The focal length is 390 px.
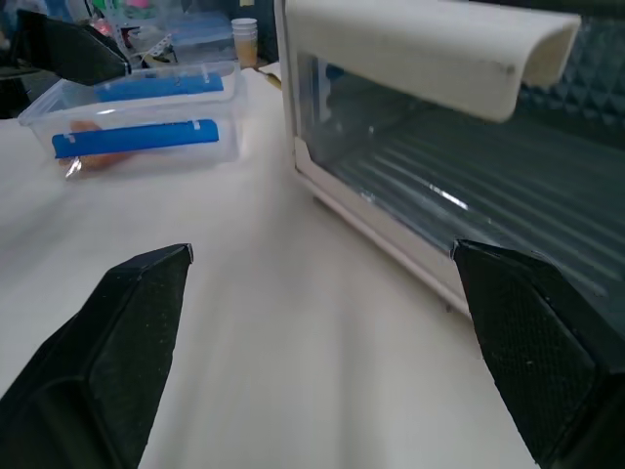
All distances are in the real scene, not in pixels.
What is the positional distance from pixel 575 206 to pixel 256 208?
9.35 inches

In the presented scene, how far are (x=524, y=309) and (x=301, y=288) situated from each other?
0.639 feet

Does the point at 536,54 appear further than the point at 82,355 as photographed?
Yes

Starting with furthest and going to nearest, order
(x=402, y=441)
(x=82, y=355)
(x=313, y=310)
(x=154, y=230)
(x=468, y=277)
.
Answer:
(x=154, y=230)
(x=313, y=310)
(x=402, y=441)
(x=468, y=277)
(x=82, y=355)

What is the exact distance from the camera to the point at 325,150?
12.12 inches

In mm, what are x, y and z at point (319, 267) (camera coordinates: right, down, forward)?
(9, 24, 273)

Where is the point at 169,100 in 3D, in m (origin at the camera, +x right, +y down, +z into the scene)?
(-0.160, -0.154, 0.443)

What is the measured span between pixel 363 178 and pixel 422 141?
8.2cm

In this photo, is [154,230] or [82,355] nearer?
[82,355]

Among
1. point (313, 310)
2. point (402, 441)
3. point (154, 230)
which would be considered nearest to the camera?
point (402, 441)

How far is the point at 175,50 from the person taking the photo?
0.887 m

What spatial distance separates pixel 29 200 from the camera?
356 mm

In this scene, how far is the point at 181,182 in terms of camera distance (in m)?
0.369

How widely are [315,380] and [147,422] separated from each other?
0.147 meters

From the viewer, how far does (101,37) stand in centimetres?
22.5

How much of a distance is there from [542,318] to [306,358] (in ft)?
0.555

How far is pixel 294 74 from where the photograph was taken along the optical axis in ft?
0.874

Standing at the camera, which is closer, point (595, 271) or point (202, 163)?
point (595, 271)

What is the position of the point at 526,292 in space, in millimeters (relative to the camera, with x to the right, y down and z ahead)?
(40, 11, 70)

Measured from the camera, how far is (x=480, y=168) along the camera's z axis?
12.11 inches

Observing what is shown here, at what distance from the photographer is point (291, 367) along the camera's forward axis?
21.5cm

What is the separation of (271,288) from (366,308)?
0.210 feet

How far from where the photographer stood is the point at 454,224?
0.829 feet
